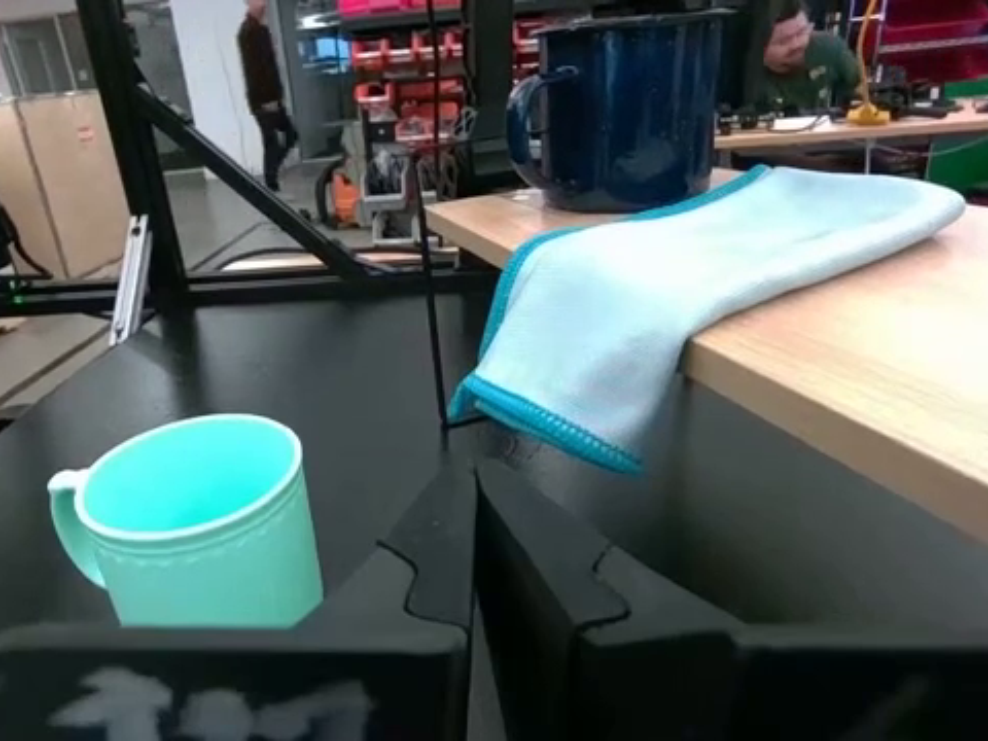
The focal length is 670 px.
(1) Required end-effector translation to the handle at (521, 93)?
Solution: For the jaws to reach the handle at (521, 93), they need to travel 45 millimeters to the right, 69 millimeters up and 250 millimeters forward.
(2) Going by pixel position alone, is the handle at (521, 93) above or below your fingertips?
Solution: In the picture, the handle at (521, 93) is above the fingertips.
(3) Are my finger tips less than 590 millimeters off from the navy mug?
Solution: yes
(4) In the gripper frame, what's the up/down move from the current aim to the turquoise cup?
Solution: The TCP, moving up or down in the tool frame to center on the turquoise cup, needs to go 77 millimeters down.
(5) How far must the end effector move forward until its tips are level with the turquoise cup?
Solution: The approach-axis offset between the TCP and the turquoise cup is 94 millimeters.
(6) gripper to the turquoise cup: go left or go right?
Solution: With the gripper as reference, the turquoise cup sits to the left.
